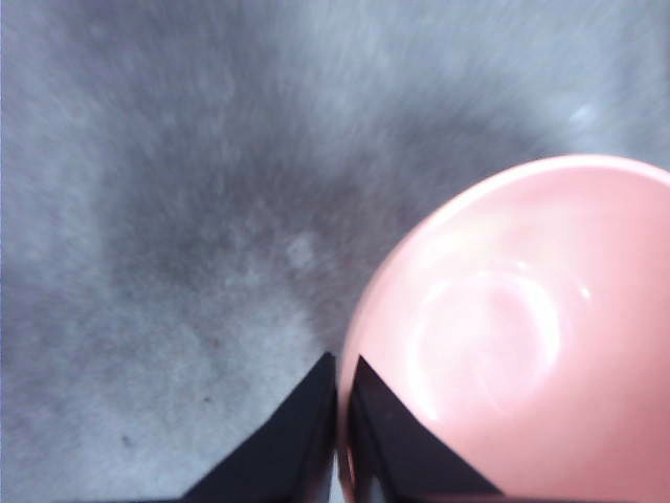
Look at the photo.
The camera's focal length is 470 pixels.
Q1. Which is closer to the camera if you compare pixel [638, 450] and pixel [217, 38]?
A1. Pixel [638, 450].

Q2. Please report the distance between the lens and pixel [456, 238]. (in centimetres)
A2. ~15.5 cm.

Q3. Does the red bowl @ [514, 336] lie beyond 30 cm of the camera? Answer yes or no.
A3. No.

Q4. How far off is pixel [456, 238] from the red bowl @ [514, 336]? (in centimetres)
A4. ~4.4 cm.

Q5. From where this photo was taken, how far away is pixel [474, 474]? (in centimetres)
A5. ~7.1 cm.

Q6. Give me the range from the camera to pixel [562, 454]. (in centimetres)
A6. ~15.5 cm.

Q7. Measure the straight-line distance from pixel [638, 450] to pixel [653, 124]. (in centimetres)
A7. ~13.3 cm.

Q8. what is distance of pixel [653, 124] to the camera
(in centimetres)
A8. ~20.0 cm.

